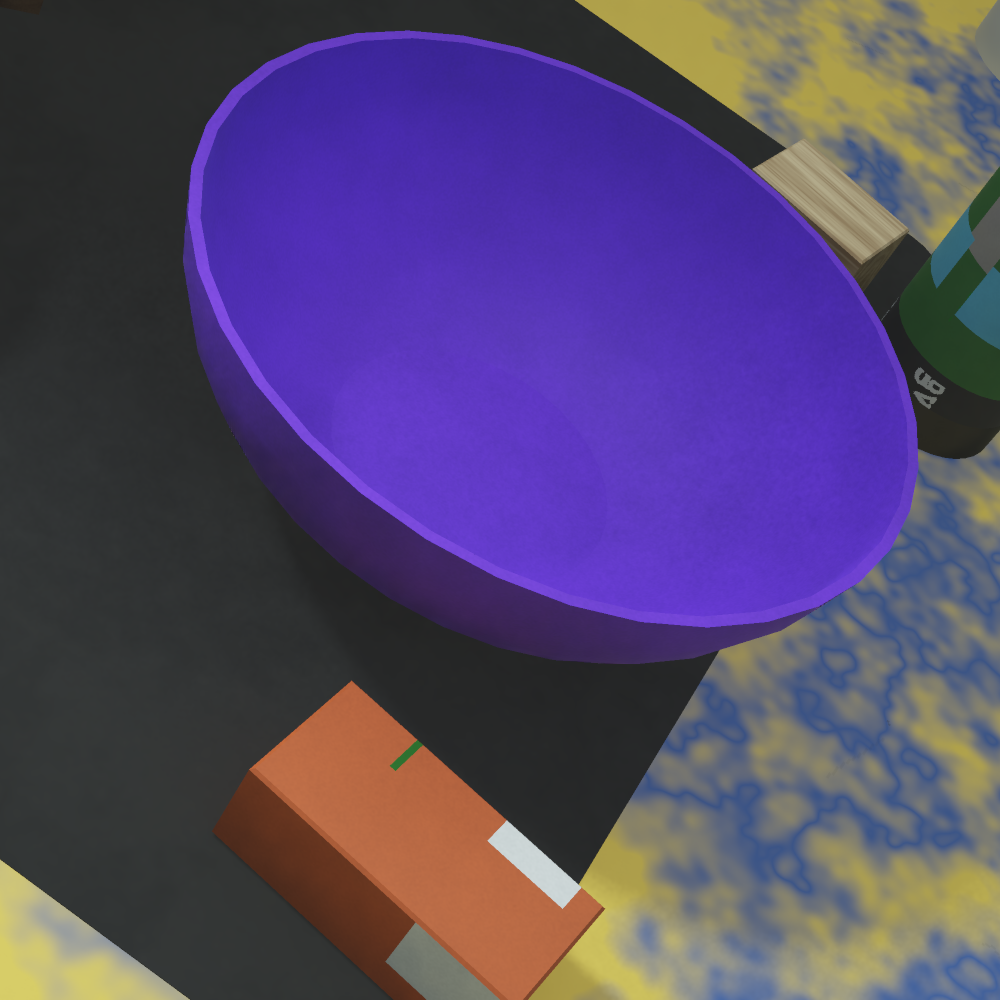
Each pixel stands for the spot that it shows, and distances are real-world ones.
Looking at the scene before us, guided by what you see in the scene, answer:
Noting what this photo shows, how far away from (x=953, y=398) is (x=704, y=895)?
204 millimetres

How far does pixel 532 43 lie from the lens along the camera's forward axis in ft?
2.361

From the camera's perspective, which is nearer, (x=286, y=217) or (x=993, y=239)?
(x=286, y=217)

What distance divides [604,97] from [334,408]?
0.394 ft

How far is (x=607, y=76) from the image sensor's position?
726 millimetres

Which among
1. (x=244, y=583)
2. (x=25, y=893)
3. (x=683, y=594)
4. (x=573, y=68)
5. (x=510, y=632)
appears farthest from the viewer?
(x=573, y=68)

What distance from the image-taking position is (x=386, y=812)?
0.456 m

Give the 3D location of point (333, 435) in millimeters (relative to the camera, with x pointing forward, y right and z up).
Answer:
(556, -43, 17)

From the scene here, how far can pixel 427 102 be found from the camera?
58.7 centimetres

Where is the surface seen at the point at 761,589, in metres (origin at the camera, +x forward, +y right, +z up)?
(0.544, 0.067, -0.023)

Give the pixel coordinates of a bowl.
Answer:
(539, 351)

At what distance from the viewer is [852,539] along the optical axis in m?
0.539

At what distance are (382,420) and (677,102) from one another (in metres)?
0.223

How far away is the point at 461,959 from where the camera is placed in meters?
0.441

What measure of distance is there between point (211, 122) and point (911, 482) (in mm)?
195

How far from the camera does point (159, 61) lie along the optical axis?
631 mm

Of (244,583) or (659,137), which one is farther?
(659,137)

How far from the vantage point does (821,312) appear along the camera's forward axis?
0.590 metres
